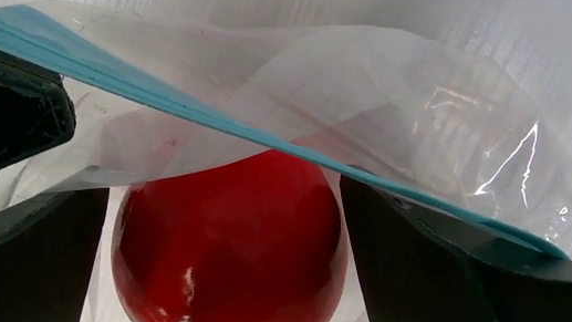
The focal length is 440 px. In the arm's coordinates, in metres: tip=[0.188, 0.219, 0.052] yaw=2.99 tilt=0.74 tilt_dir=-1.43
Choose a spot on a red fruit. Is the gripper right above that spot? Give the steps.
Red fruit: at (230, 260)
Spot straight below the gripper: (223, 173)
Offset right in the image ~ 0.011 m
Offset up in the image ~ -0.012 m
Image right, in the arm's axes = (cos(yaw), sin(yaw)) = (cos(2.99), sin(2.99)) = (-0.989, 0.151)
Image up, in the arm's axes = (-sin(yaw), cos(yaw)) = (-0.151, -0.989)
Move = offset right * image right + offset up * image up = 0.011 * (-0.989, 0.151) + (-0.012) * (-0.151, -0.989) = (-0.009, 0.014) m
Goal = tip + move = (0.188, 0.219) + (-0.009, 0.014) = (0.179, 0.233) m
Distance to move = sqrt((-0.009)**2 + 0.014**2) = 0.017 m
Lined up (within 0.02 m)? 0.017 < 0.02, so yes
